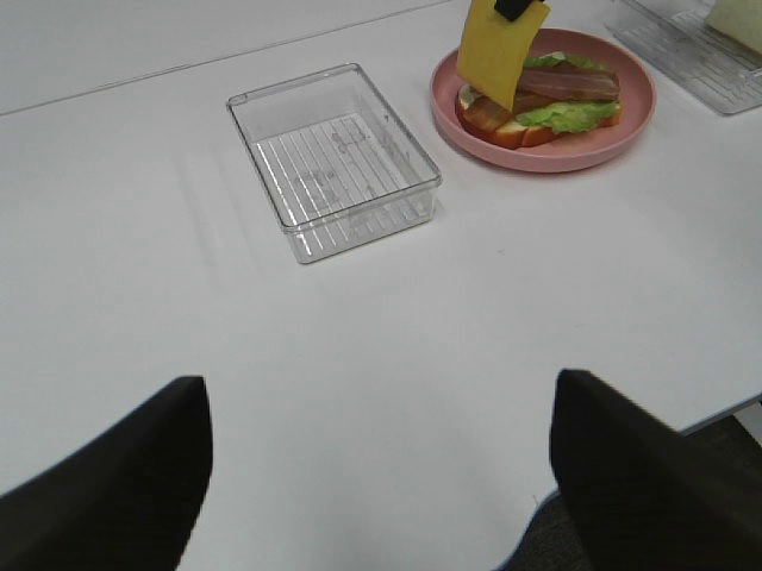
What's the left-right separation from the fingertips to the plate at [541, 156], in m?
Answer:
0.145 m right
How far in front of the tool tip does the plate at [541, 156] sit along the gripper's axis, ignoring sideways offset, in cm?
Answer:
approximately 39.8 cm
